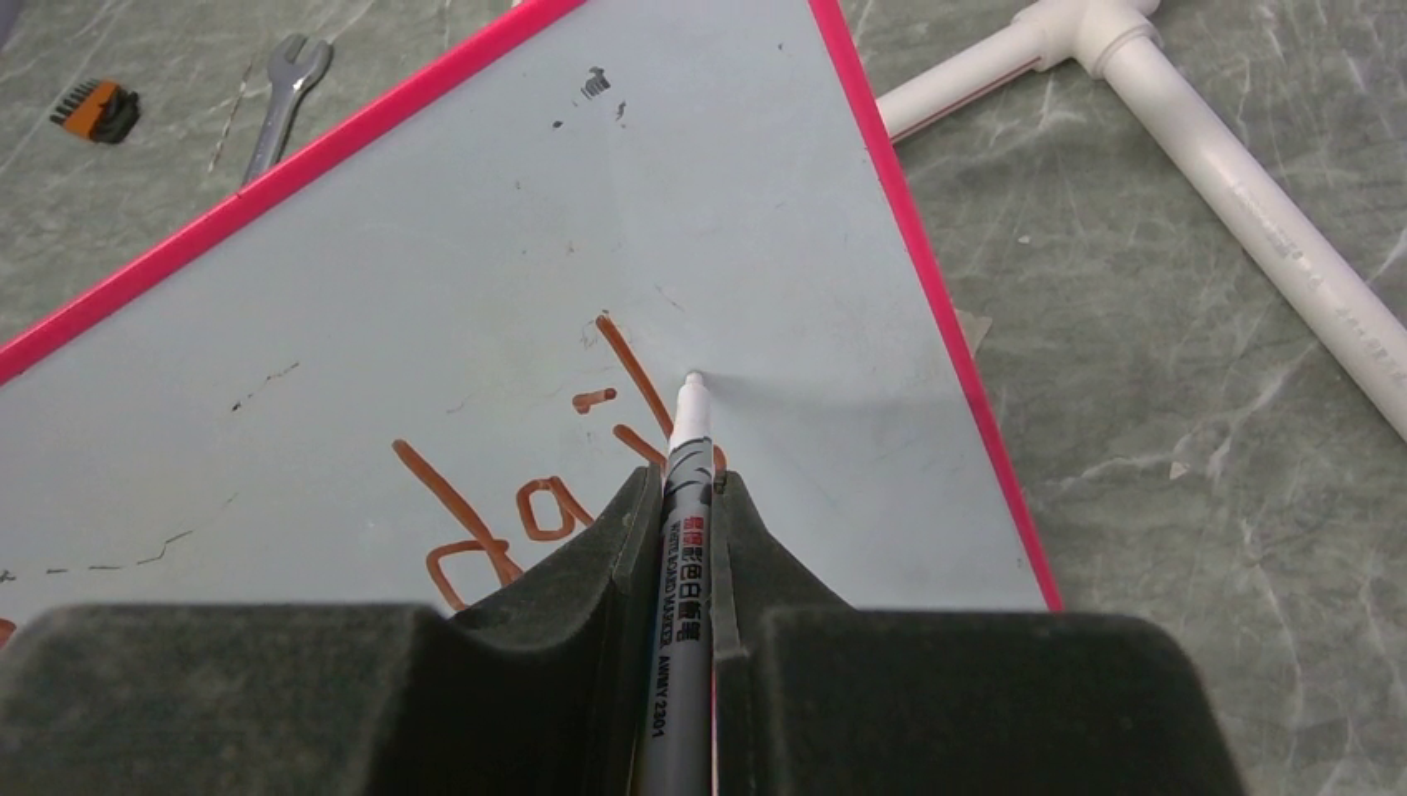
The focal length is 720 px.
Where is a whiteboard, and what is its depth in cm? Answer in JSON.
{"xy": [628, 186], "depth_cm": 16.4}
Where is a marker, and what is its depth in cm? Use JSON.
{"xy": [676, 738], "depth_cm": 8.1}
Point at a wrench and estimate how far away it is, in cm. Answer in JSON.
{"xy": [296, 75], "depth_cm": 52.8}
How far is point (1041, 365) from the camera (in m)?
0.353
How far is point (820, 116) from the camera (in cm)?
16.6
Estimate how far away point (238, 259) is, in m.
0.151
